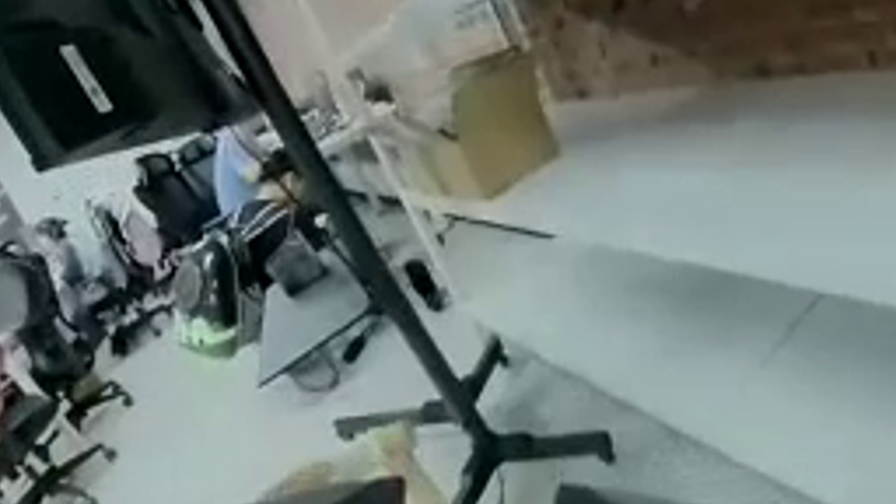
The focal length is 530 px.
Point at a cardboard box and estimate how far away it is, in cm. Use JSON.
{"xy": [495, 117], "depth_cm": 104.9}
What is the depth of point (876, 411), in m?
0.726
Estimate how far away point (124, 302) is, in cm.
356.7
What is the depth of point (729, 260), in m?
0.618
